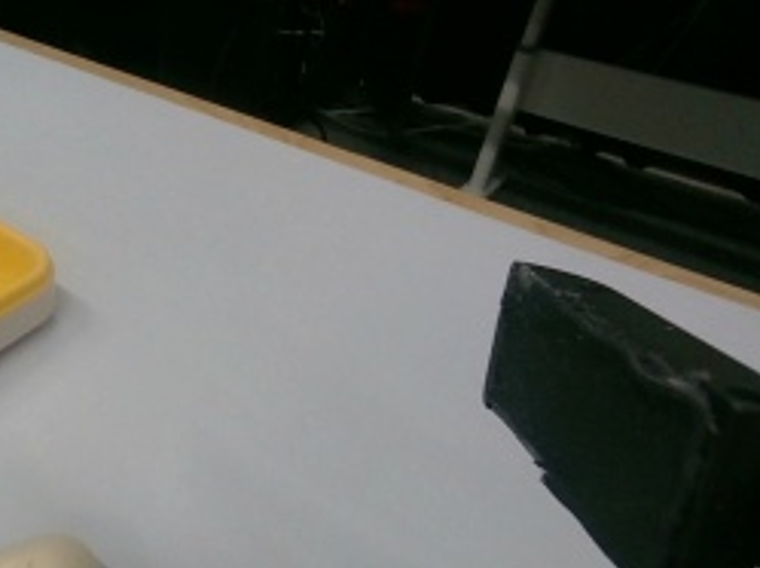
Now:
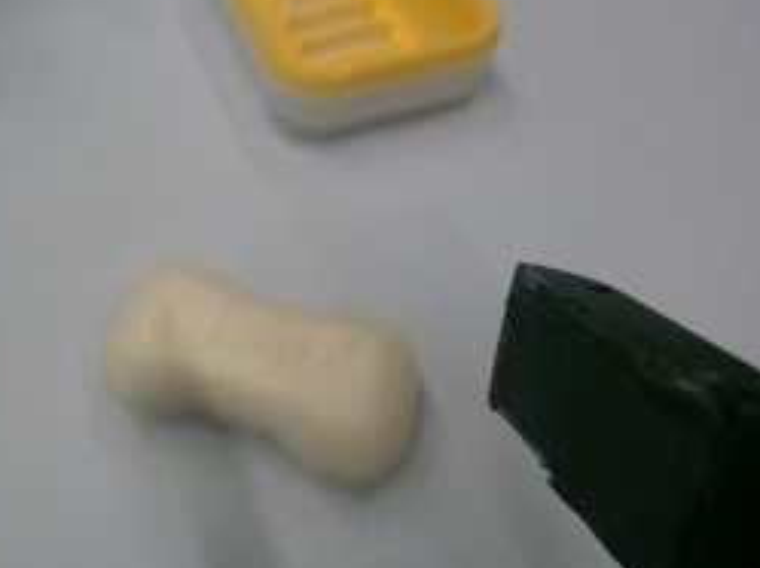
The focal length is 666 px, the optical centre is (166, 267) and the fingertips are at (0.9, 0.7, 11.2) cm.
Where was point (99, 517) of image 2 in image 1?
out of view
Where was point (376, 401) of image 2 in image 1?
out of view
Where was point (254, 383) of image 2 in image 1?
out of view
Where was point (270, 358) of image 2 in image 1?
out of view
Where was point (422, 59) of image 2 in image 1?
[1, 301]
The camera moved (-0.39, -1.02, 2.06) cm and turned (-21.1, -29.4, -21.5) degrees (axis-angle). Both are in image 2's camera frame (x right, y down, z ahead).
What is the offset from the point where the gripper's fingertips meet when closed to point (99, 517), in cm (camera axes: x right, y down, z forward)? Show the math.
In image 1: out of view, so can't triangulate
Estimated depth ≈ 19.9 cm
Right of the camera = (x − centre x) × depth / focal length = (99 − 166) × 19.9 / 666 = -2.0 cm
Down from the camera = (y − centre y) × depth / focal length = (517 − 267) × 19.9 / 666 = 7.5 cm
From the fingertips = (right, down, depth) − fingertips = (-2.0, 7.5, 19.9) − (0.9, 0.7, 11.2) = (-2.9, 6.8, 8.7) cm
If I closed now, would that point be between the fingertips? no
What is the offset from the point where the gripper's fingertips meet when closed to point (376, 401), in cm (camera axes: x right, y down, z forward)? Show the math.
In image 1: out of view, so can't triangulate
Estimated depth ≈ 18.1 cm
Right of the camera = (x − centre x) × depth / focal length = (376 − 166) × 18.1 / 666 = 5.7 cm
Down from the camera = (y − centre y) × depth / focal length = (401 − 267) × 18.1 / 666 = 3.6 cm
From the fingertips = (right, down, depth) − fingertips = (5.7, 3.6, 18.1) − (0.9, 0.7, 11.2) = (4.8, 2.9, 6.9) cm
If I closed now, would that point be between the fingertips? no
